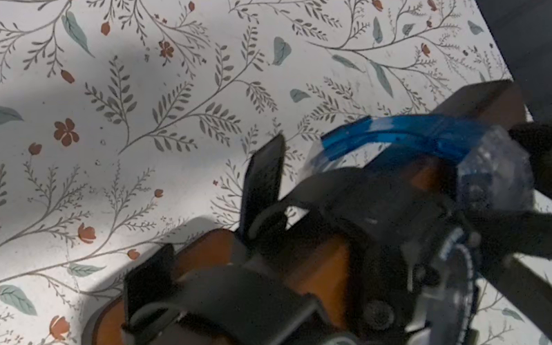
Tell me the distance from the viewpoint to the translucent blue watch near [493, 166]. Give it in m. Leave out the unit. 0.182
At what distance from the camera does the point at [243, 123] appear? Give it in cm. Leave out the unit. 36.5
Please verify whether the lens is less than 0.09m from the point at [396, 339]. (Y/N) N.
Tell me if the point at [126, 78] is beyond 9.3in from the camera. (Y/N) Y.
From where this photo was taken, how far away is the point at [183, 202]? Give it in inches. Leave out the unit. 11.9
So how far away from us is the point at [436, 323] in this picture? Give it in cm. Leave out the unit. 13.8
